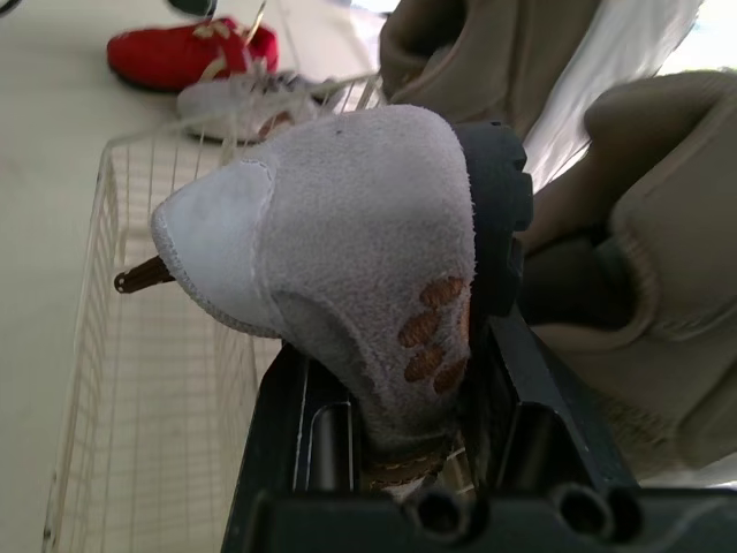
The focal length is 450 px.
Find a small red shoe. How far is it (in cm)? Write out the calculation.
Position in the image: (165, 60)
Edges: (111, 67), (276, 44)
Size in the image = √((276 − 111)² + (67 − 44)²) = 167 px
True size ≈ 16.7 cm
Depth = focal length × true size / size in the image = 450 × 16.7 / 167 = 45.0 cm
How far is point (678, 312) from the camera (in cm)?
7.9
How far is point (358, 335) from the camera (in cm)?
5.8
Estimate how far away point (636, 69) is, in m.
0.183
